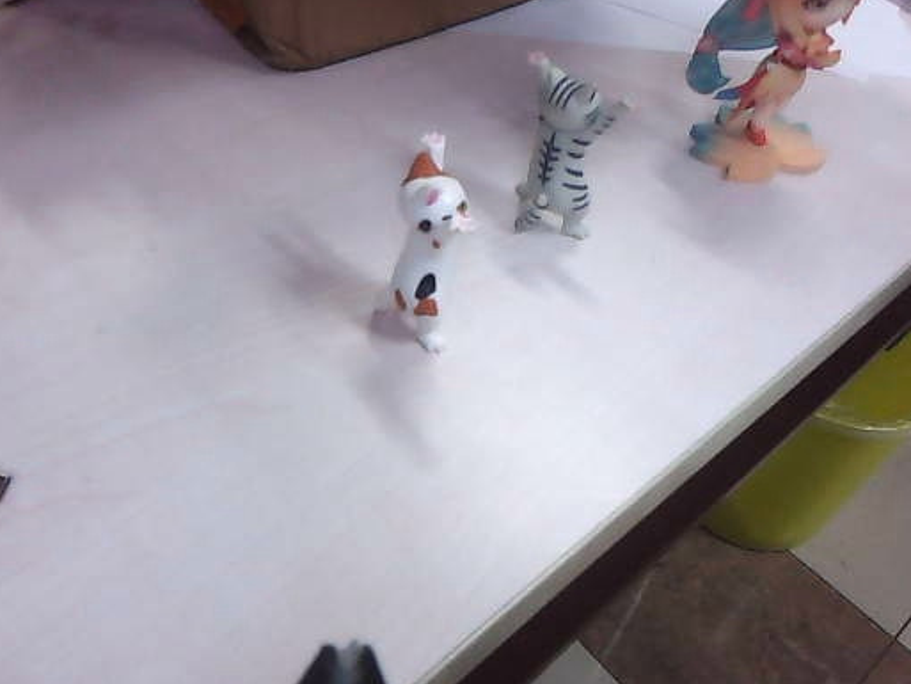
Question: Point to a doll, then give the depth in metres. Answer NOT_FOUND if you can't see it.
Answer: <782, 27>, 0.276 m

